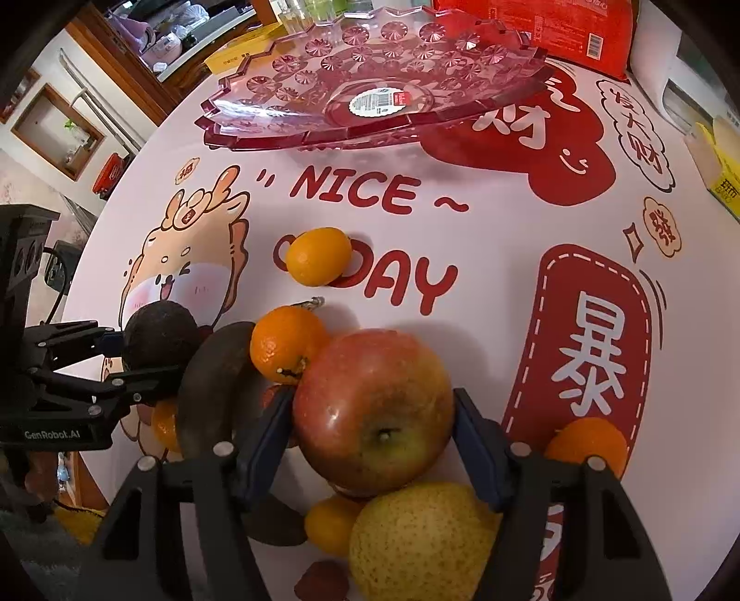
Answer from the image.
range to the yellow pear: 7 centimeters
the tangerine z distance from camera: 12 centimeters
camera range to the small yellow citrus: 10 centimeters
the lone orange_width: 4 centimeters
depth order the red apple vs the lone orange - farther: the lone orange
